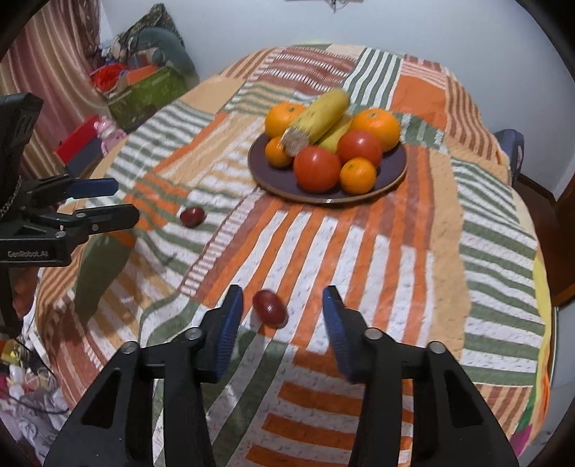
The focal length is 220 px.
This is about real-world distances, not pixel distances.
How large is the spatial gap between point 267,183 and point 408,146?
20.3 centimetres

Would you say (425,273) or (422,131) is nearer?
(425,273)

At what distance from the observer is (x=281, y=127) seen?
244 mm

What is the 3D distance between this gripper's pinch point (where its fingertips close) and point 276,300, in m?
0.016

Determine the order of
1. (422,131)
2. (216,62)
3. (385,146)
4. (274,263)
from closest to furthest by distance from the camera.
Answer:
(274,263)
(385,146)
(422,131)
(216,62)

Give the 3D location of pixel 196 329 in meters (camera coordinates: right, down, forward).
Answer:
(-0.033, 0.035, 0.077)

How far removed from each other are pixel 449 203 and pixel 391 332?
0.148m

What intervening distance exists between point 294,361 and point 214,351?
7.5 centimetres

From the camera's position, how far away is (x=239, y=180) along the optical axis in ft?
0.812

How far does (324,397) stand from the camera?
0.107m

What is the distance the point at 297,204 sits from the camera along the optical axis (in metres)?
0.210

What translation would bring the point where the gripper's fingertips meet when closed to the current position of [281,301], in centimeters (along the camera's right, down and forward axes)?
(-0.1, 0.6, 1.7)

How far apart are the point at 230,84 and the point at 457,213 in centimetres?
48.0

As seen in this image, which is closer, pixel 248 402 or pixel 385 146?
pixel 248 402

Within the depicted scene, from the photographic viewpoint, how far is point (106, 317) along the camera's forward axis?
0.491 feet

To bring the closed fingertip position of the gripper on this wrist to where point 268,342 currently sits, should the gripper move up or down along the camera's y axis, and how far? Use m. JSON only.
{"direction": "down", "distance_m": 0.033}

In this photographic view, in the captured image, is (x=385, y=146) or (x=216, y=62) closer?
(x=385, y=146)

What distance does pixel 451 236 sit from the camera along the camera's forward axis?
0.167 metres

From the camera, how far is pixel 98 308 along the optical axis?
0.157m

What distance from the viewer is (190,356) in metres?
0.064

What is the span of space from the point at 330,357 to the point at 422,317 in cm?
6.9

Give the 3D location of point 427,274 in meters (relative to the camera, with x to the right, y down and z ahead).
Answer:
(0.114, 0.029, 0.144)

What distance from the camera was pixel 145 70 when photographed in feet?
2.991

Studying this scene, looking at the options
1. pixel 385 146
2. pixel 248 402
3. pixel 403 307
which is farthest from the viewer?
pixel 385 146

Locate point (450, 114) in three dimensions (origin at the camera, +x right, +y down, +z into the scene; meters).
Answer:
(0.336, -0.244, 0.290)

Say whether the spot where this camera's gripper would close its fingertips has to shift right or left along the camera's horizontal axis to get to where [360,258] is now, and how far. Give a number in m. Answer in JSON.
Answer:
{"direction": "right", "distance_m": 0.059}

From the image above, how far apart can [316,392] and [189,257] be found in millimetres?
151
